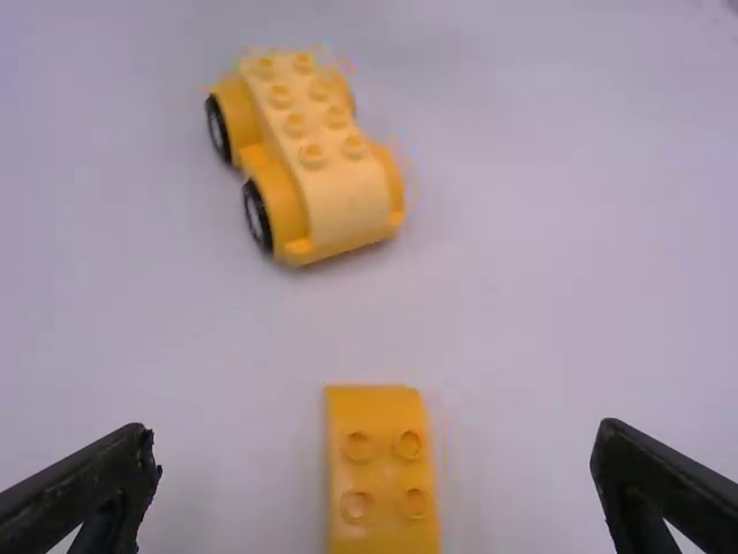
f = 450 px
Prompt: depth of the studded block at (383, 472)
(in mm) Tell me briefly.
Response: Its depth is about 132 mm.

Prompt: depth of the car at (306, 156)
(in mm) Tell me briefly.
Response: Its depth is about 158 mm.

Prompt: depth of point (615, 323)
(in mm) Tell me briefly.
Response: Its depth is about 201 mm.

